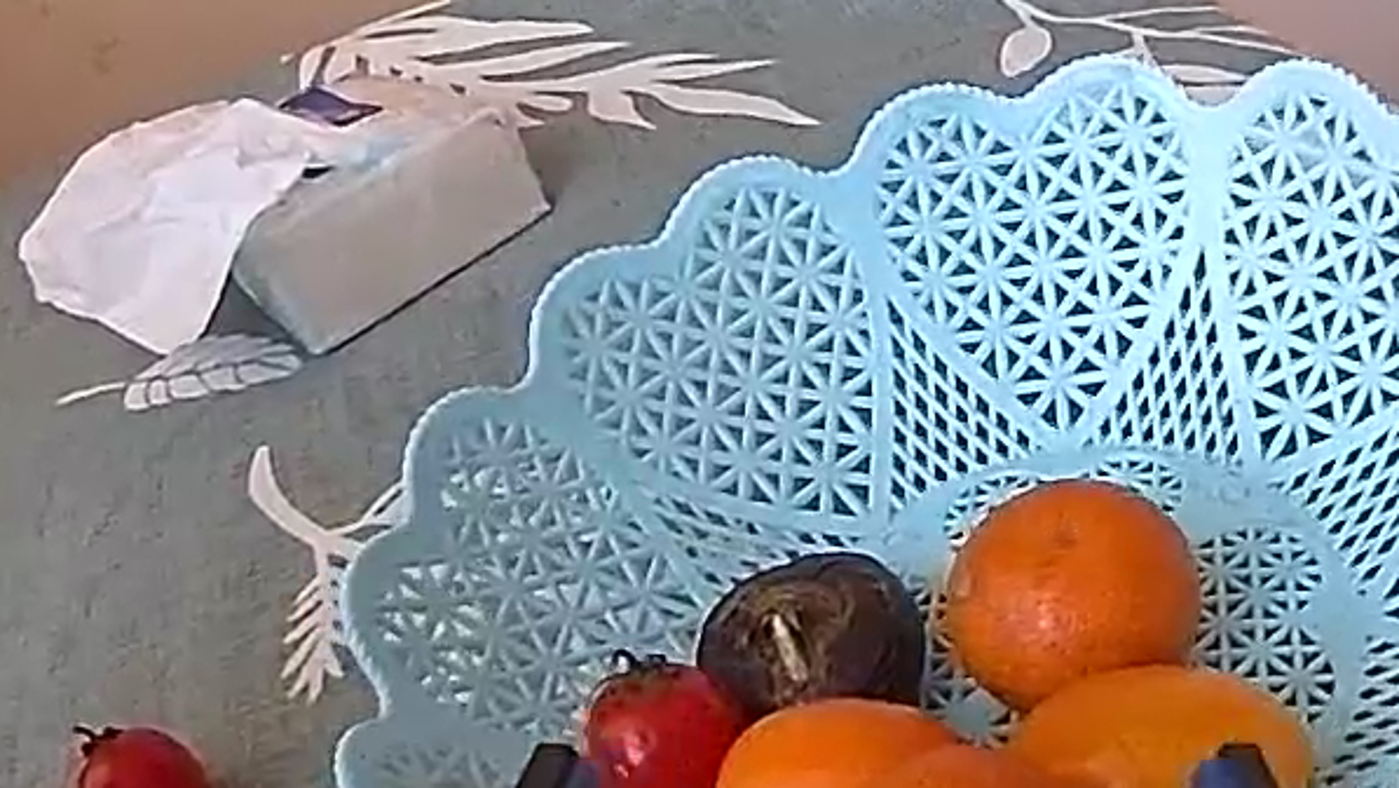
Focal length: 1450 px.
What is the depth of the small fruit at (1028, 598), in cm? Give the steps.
Real size ≈ 4.0 cm
Opposite edges: (941, 626), (1187, 548)
Size in pixels = √((1187 - 941)² + (626 - 548)²) = 258 px
Depth = focal length · real size / size in pixels = 1450 · 4.0 / 258 = 22.5 cm
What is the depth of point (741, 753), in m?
0.207
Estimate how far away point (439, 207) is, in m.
0.424
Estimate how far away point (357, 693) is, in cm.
29.0
